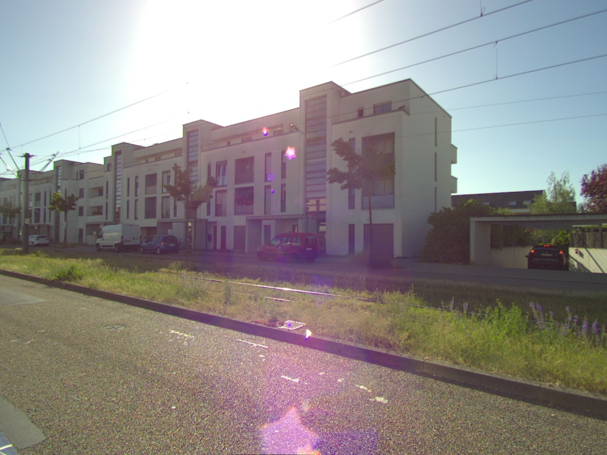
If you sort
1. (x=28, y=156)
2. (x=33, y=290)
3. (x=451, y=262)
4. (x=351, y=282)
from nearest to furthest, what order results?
(x=33, y=290), (x=351, y=282), (x=451, y=262), (x=28, y=156)

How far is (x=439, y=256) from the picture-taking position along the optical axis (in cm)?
2239

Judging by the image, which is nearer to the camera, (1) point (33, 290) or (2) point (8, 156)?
(1) point (33, 290)

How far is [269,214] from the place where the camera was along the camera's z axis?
1298 inches

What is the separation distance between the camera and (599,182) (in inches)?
1098

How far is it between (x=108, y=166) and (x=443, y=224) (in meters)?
47.2

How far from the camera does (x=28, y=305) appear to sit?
23.9 feet

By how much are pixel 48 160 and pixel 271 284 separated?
84.3 ft

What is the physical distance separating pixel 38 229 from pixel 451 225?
2303 inches

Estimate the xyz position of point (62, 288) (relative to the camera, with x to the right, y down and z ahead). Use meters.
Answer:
(-6.27, 1.55, 9.39)

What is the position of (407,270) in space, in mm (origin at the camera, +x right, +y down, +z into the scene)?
(4883, 1990, 18386)

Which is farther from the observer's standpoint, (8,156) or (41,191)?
(41,191)

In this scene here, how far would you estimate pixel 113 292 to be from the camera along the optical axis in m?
8.30

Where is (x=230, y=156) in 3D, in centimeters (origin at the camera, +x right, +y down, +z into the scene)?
(-701, -660, 3583)

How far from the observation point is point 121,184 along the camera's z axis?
47289mm

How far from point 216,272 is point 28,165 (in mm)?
21122

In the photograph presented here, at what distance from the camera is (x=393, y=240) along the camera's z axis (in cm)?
2643

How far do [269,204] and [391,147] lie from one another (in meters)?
11.2

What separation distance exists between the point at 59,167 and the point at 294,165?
4702 cm

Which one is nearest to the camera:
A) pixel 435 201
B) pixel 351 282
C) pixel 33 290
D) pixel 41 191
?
pixel 33 290

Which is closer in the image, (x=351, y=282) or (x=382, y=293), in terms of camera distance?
(x=382, y=293)

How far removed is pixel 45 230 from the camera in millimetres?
55615

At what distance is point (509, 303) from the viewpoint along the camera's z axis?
8890 mm
